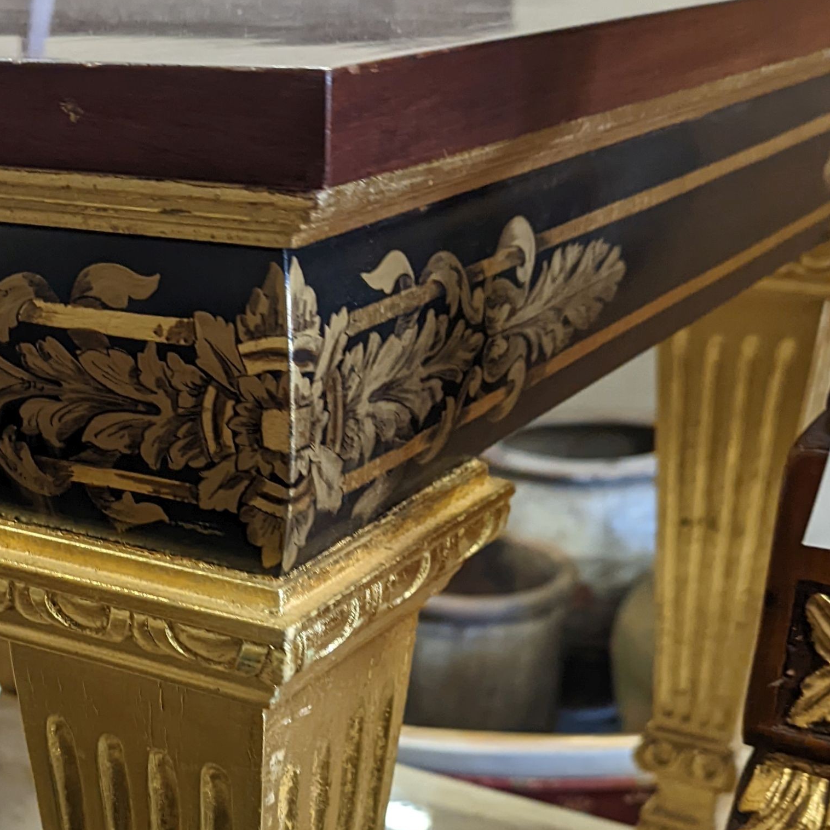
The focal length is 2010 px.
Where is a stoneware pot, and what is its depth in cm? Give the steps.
Position in the image: (587, 508)
Edges: (565, 421), (604, 647)
Size in the image = √((604 - 565)² + (647 - 421)²) = 229 px
Real size ≈ 28.0 cm
Depth = focal length × real size / size in the image = 2010 × 28.0 / 229 = 245.8 cm
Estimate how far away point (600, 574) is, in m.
2.447
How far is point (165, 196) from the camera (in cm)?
75.8
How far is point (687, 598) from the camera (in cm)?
141.2
